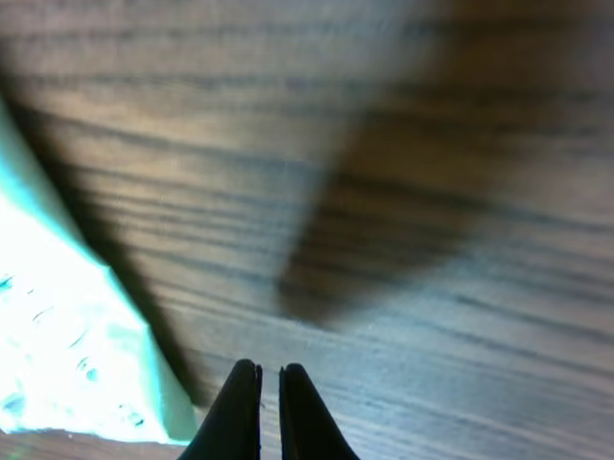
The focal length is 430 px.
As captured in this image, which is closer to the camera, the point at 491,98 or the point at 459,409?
the point at 491,98

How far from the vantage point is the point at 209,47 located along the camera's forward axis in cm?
7.1

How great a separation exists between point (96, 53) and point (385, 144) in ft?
0.184

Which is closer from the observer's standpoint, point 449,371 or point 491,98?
point 491,98

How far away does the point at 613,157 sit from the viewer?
66 mm

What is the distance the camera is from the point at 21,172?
0.090 m

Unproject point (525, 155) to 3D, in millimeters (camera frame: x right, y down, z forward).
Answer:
(34, -12, 69)

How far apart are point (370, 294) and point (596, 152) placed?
47 millimetres

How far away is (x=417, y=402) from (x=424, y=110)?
7.5 centimetres

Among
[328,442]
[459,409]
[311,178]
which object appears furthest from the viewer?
[459,409]

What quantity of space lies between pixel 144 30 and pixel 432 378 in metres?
0.096

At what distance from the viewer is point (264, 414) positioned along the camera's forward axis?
0.131 meters

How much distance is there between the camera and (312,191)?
8.2 cm

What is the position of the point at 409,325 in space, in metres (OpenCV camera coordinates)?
(0.022, 0.021, 0.095)

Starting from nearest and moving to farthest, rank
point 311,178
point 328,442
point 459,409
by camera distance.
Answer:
point 328,442, point 311,178, point 459,409

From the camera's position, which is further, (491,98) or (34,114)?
(34,114)

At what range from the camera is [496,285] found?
8.3 cm

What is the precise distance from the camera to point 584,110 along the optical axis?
6.3 centimetres

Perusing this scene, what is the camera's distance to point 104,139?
0.288ft

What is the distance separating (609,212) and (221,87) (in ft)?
0.222

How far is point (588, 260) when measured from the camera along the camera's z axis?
7.6cm

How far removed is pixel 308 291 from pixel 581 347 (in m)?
0.055

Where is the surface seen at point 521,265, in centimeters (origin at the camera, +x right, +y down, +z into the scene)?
(3.9, 0.6, 8.0)
